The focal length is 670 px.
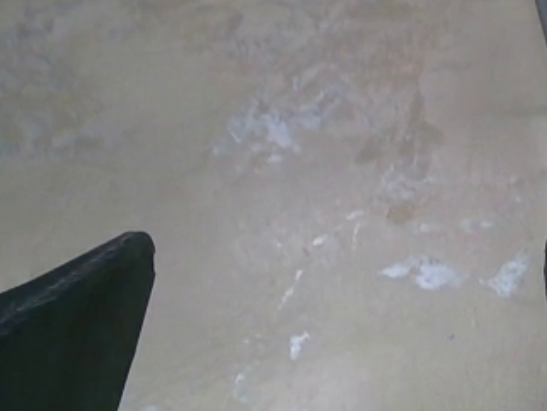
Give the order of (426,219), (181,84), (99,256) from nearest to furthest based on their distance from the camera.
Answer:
(99,256), (426,219), (181,84)

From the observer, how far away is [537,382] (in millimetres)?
296

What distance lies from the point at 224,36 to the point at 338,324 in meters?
0.183

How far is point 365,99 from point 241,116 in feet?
0.232

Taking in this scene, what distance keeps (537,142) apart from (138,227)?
21.6 centimetres

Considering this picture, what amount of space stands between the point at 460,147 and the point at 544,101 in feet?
0.171

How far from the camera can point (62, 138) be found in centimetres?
40.2

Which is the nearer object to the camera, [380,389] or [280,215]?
[380,389]

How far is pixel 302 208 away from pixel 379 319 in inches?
2.75

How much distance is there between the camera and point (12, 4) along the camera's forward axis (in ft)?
1.459

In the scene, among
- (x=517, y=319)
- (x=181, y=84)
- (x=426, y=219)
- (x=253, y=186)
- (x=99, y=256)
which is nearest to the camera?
(x=99, y=256)

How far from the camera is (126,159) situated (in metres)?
0.387

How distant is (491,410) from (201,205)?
0.585 feet

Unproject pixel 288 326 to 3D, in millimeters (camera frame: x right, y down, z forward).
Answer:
(8, 59, 335)

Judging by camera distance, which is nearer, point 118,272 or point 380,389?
point 118,272

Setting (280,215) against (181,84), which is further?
(181,84)

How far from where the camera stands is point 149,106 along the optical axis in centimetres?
39.4

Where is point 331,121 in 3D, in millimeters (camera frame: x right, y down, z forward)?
(32, -46, 362)

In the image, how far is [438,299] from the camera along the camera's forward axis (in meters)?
0.319

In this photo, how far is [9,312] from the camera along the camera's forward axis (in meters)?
0.105

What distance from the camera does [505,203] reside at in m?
0.323

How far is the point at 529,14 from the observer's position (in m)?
0.351

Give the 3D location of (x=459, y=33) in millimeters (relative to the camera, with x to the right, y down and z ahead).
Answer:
(104, -97, 358)
